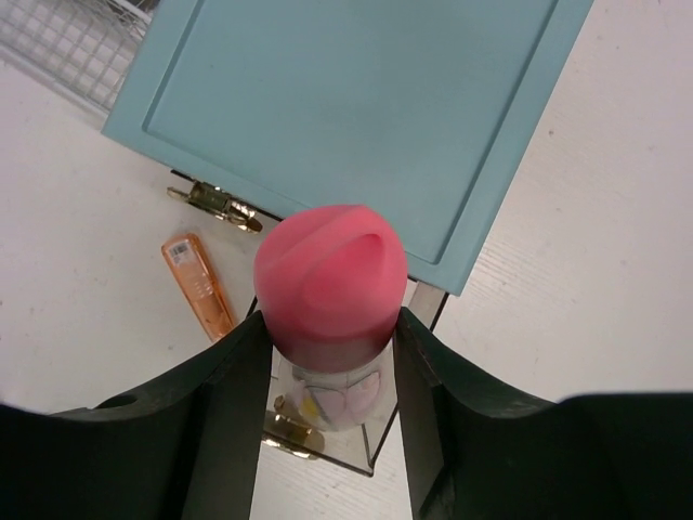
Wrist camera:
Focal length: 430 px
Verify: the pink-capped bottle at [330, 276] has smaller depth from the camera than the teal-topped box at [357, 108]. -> Yes.
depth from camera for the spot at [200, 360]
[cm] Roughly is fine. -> 10cm.
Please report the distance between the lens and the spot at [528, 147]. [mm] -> 331mm.
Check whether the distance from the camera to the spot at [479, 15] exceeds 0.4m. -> No.
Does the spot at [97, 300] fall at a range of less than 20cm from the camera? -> No.
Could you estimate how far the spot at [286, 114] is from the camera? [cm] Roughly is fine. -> 18cm.
